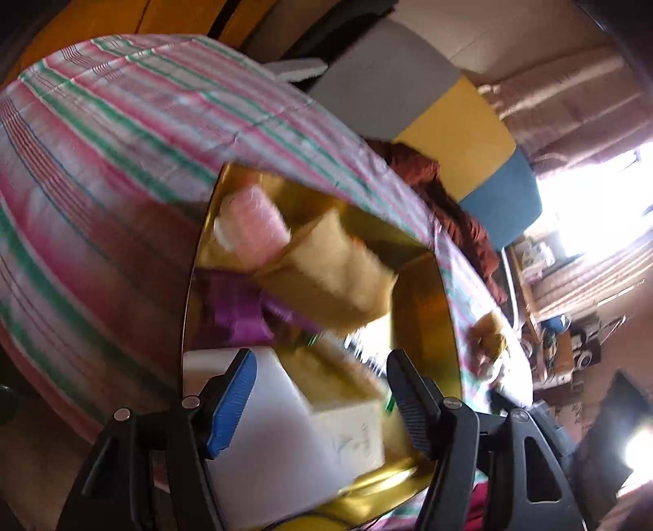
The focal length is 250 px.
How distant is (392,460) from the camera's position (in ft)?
0.704

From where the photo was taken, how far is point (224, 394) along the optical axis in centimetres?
8.0

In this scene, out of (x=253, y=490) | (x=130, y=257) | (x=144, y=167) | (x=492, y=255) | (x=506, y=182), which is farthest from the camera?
(x=506, y=182)

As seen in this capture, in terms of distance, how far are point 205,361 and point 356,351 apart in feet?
0.510

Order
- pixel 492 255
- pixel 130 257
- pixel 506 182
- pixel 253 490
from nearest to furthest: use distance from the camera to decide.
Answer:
pixel 253 490, pixel 130 257, pixel 492 255, pixel 506 182

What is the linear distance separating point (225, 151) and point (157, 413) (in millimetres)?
270

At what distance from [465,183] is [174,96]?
103.2cm

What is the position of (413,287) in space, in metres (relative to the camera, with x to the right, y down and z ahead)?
(0.126, 0.003, 0.327)

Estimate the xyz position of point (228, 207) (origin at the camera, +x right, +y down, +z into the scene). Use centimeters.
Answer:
(-7.5, -6.4, 18.9)

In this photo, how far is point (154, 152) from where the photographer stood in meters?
0.189

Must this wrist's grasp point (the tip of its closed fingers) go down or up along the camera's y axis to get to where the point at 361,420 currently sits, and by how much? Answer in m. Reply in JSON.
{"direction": "down", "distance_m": 0.053}

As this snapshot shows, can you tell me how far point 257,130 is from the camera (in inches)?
11.21

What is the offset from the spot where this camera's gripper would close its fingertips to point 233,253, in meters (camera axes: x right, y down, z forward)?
(-0.067, -0.060, 0.054)

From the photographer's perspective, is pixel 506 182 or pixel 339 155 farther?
pixel 506 182

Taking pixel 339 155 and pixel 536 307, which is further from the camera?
pixel 536 307

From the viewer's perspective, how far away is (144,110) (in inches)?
7.63

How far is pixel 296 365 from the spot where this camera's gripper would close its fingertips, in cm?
7.3

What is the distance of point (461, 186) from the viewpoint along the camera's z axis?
2.859 ft

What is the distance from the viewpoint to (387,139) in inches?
32.51

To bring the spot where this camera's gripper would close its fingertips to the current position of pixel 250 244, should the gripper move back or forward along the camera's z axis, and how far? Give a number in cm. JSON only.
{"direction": "forward", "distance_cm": 5.8}

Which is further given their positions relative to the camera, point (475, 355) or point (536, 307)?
point (536, 307)

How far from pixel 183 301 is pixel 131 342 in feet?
0.169

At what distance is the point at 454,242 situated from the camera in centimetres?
61.0

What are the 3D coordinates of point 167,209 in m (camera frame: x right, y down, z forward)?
(-0.134, -0.067, 0.183)

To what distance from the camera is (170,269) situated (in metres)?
0.170

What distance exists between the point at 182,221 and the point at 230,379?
0.160 meters

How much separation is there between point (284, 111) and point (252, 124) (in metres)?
0.092
